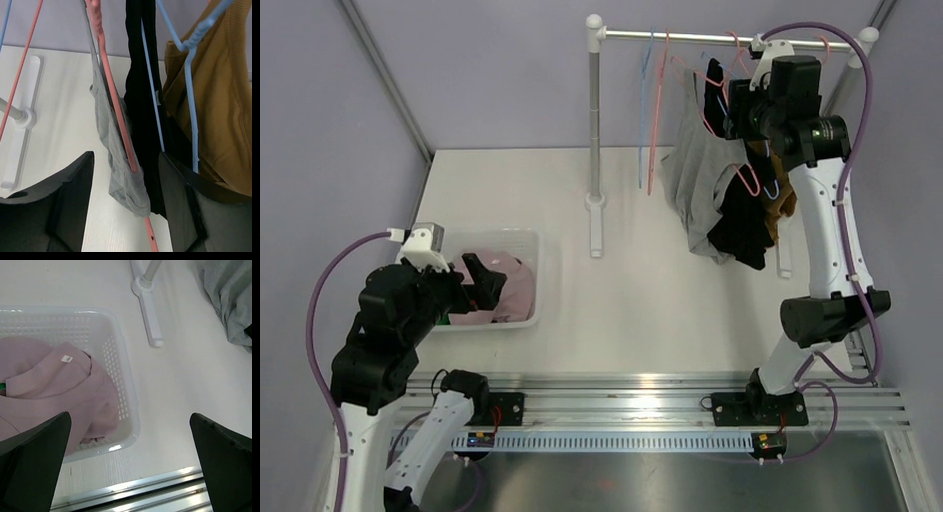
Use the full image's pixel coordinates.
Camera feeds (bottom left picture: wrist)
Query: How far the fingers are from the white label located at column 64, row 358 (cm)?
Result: 21.6 cm
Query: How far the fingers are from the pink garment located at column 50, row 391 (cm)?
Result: 17.8 cm
